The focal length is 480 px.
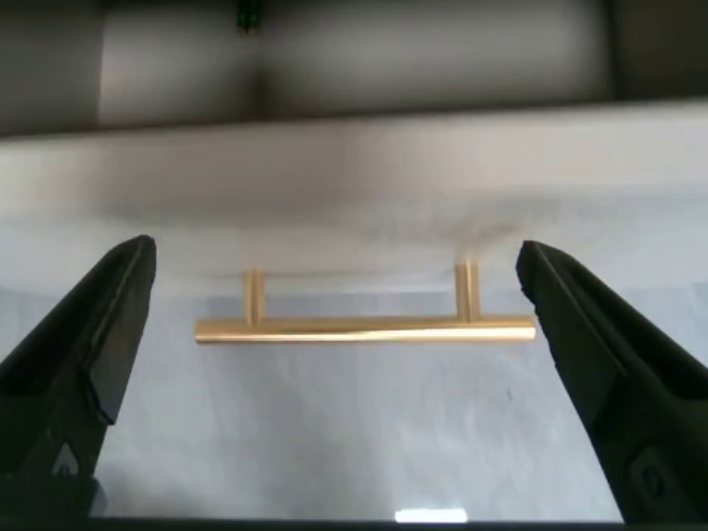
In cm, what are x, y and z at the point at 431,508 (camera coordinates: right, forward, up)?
(4.5, 29.5, -14.6)

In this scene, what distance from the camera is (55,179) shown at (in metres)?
0.116

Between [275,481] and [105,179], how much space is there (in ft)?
0.767

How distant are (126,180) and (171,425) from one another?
22.5cm

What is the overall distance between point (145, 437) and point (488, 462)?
0.213 metres

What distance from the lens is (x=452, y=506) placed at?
11.63 inches

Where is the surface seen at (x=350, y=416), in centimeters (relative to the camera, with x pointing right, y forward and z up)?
(-0.3, 30.2, -9.4)

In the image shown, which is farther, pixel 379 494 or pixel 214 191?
pixel 379 494

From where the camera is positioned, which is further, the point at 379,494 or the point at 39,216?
the point at 379,494

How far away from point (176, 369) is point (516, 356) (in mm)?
216

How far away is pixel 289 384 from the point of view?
0.303 m

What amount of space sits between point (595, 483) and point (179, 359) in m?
0.265

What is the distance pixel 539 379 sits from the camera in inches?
12.18

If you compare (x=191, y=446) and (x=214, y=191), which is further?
(x=191, y=446)

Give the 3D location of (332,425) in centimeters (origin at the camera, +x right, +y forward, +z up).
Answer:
(-1.4, 30.0, -10.0)

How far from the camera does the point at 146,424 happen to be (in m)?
0.297

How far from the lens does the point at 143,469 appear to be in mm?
290

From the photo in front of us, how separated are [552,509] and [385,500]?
99 mm

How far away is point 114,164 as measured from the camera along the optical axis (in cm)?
11.6

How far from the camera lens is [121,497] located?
0.288 metres

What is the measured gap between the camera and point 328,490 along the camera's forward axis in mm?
292
